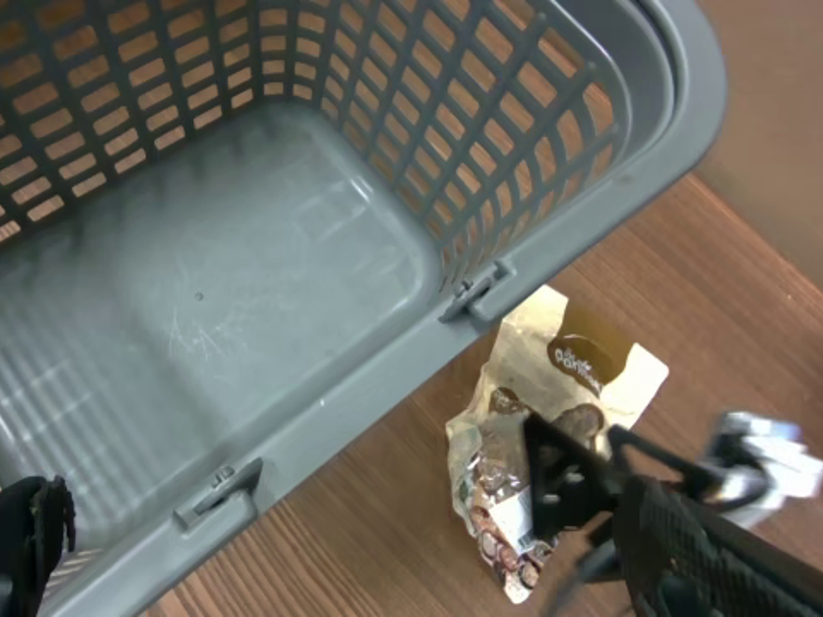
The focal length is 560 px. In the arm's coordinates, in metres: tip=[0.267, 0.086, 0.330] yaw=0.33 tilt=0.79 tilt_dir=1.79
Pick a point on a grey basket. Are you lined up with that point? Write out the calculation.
Grey basket: pixel (168, 317)
Where the gripper would land if lowered straight down: (284, 502)
Error right in the image ~ -0.094 m
Error up in the image ~ 0.133 m
Image right, in the arm's axes = (cos(yaw), sin(yaw)) = (cos(0.33), sin(0.33)) = (0.946, 0.324)
Image up, in the arm's axes = (-sin(yaw), cos(yaw)) = (-0.324, 0.946)
Move = error right * image right + error up * image up = -0.094 * (0.946, 0.324) + 0.133 * (-0.324, 0.946) = (-0.132, 0.095) m
Target = tip + move = (0.267, 0.086) + (-0.132, 0.095) = (0.135, 0.181) m
Length of the move = sqrt((-0.132)**2 + 0.095**2) = 0.163 m
Lined up (within 0.02 m)? 0.163 >= 0.02, so no
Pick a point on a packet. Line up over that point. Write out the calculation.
Packet: pixel (568, 371)
Where the gripper would land if lowered straight down: (284, 502)
Error right in the image ~ 0.216 m
Error up in the image ~ 0.099 m
Image right, in the arm's axes = (cos(yaw), sin(yaw)) = (cos(0.33), sin(0.33)) = (0.946, 0.324)
Image up, in the arm's axes = (-sin(yaw), cos(yaw)) = (-0.324, 0.946)
Move = error right * image right + error up * image up = 0.216 * (0.946, 0.324) + 0.099 * (-0.324, 0.946) = (0.172, 0.164) m
Target = tip + move = (0.267, 0.086) + (0.172, 0.164) = (0.439, 0.250) m
Length of the move = sqrt(0.172**2 + 0.164**2) = 0.238 m
Lined up to begin with (within 0.02 m)? 0.238 >= 0.02, so no
